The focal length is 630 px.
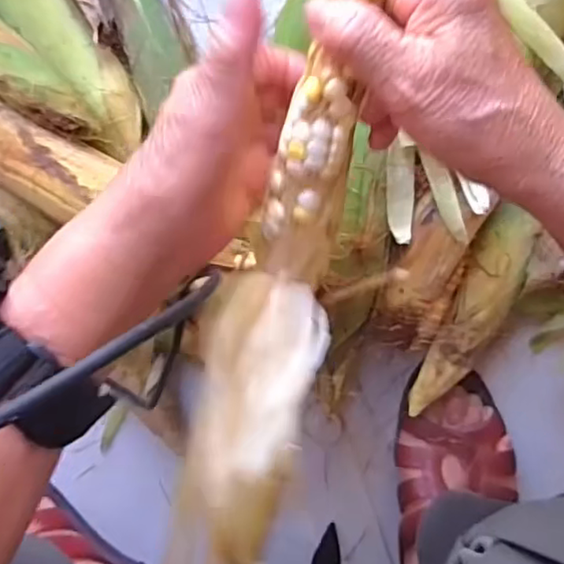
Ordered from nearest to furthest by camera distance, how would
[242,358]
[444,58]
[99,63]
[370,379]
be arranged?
[444,58] → [242,358] → [99,63] → [370,379]

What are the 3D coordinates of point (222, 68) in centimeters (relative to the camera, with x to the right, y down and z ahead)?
(-2.2, -8.1, 23.1)

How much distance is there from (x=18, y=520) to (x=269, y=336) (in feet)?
0.390

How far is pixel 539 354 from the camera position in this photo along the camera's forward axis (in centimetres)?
47.8

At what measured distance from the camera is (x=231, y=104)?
23.8cm

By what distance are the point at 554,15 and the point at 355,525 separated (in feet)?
1.358

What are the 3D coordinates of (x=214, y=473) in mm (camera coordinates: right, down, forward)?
(-29, 85, 304)

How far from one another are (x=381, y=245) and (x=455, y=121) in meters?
0.204

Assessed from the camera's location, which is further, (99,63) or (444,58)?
(99,63)

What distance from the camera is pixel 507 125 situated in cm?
21.3

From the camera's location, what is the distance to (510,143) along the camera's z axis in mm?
216

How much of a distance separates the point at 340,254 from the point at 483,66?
20.7 cm

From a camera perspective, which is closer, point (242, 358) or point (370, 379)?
point (242, 358)

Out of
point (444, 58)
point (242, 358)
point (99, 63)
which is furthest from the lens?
point (99, 63)

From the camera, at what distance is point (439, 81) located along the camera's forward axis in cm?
21.4

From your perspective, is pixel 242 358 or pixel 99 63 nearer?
pixel 242 358

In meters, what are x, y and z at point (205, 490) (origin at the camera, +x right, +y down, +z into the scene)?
(-0.033, 0.093, 0.306)

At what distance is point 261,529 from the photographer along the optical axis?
1.007ft

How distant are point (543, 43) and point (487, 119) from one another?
0.222m

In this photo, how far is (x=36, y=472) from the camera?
0.258 metres

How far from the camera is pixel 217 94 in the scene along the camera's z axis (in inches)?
9.28

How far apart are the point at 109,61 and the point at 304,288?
24.3 centimetres

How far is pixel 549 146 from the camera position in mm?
216
